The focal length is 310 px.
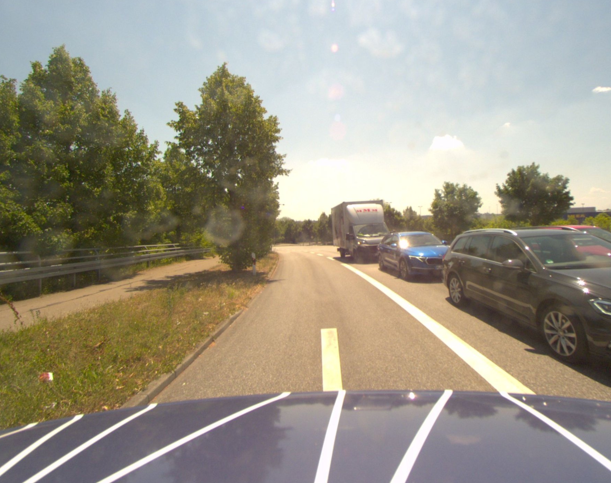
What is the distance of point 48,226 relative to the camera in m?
9.75

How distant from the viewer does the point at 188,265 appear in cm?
1910

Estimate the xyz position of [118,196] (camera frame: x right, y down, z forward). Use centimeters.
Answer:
(-710, -175, 1316)

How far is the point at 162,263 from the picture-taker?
17.8 meters

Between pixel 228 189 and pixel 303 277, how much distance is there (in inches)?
171

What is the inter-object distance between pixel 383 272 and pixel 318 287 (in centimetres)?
336

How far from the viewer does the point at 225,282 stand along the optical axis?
37.3ft

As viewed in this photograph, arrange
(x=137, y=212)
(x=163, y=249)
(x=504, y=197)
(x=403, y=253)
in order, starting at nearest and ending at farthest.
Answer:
(x=403, y=253), (x=137, y=212), (x=163, y=249), (x=504, y=197)

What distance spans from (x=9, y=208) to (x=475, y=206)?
41.5 m

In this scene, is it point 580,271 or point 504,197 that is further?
point 504,197

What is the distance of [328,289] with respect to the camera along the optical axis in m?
9.38

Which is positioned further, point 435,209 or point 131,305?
point 435,209

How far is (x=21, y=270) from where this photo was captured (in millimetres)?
9959

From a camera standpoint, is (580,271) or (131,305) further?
(131,305)

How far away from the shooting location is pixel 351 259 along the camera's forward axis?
763 inches

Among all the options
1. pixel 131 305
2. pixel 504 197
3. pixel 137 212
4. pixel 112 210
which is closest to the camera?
pixel 131 305

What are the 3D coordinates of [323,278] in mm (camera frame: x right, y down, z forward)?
(791, 1376, 11831)

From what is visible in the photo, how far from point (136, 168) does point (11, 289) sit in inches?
263

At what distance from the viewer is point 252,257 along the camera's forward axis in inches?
494

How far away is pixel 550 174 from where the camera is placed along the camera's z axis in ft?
94.7

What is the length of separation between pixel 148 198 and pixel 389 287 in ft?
35.0

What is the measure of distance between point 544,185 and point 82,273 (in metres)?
37.2

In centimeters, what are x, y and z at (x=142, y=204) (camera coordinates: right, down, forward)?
(-652, -153, 1377)
